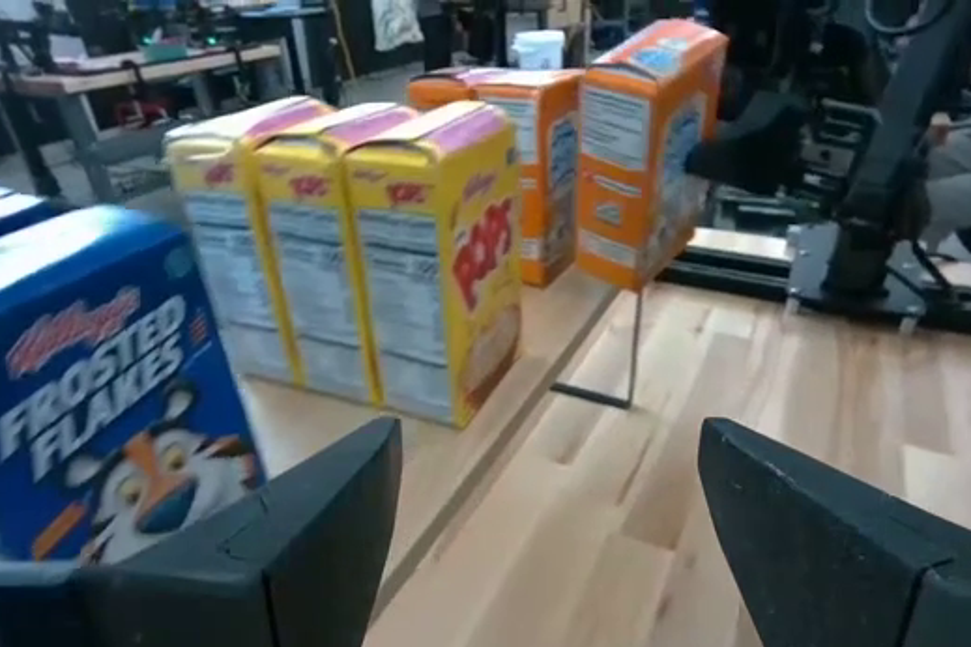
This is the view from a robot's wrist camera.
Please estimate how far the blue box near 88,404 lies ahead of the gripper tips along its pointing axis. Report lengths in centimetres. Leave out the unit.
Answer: 4
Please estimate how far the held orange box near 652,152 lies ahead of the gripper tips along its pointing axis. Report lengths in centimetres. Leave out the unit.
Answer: 20
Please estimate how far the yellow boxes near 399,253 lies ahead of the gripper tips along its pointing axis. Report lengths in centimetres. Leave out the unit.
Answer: 14
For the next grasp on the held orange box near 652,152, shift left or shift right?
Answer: right
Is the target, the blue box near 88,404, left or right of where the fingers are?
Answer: left
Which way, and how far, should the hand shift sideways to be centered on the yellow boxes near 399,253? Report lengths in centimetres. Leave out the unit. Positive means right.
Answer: -5
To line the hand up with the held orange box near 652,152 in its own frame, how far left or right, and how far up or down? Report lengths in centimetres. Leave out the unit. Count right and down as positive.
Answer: 6, -4
